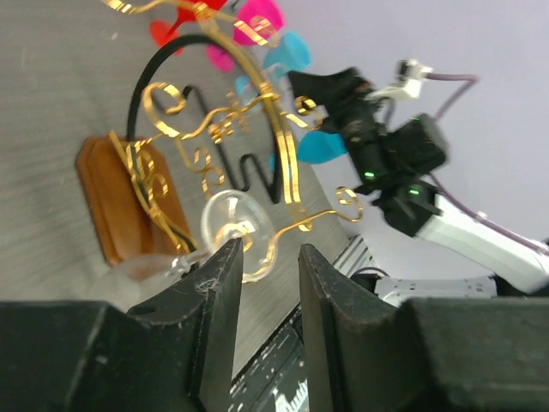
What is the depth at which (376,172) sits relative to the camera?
45.4 cm

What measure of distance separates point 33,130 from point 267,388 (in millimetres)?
525

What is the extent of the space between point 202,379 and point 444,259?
0.926 meters

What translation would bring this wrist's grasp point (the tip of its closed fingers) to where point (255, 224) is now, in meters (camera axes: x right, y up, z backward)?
(-0.013, 0.004, -0.112)

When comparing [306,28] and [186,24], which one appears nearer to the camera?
[186,24]

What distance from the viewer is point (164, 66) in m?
0.636

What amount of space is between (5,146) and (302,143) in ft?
1.654

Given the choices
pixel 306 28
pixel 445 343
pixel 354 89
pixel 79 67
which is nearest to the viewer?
pixel 445 343

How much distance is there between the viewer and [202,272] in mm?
102

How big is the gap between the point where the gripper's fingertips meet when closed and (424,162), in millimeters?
346

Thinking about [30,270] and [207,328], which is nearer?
[207,328]

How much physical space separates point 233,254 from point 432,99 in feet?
2.548

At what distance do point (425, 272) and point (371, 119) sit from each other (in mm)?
594

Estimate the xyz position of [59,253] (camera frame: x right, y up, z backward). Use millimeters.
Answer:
(-265, -57, -410)

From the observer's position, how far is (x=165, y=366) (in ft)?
0.175

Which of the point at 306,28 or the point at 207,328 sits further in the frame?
the point at 306,28

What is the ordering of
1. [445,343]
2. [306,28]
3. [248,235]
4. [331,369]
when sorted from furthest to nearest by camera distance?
[306,28] > [248,235] > [331,369] > [445,343]

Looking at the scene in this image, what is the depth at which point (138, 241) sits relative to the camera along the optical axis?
47.5 cm

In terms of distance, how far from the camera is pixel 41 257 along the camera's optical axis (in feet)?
1.298

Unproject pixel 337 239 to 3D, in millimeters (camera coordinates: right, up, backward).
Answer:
(165, -82, -884)

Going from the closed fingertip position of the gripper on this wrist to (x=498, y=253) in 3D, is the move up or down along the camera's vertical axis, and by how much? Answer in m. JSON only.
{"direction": "down", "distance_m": 0.047}

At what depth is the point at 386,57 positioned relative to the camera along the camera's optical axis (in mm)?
774

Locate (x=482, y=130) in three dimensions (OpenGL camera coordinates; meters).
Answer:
(0.450, 0.168, -0.720)

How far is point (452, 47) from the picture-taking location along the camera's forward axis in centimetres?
69.9

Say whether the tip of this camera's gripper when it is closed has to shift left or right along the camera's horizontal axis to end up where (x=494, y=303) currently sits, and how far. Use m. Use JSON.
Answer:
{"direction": "right", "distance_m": 0.025}

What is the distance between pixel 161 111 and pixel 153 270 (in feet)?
0.942

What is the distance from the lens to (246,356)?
1.833 ft
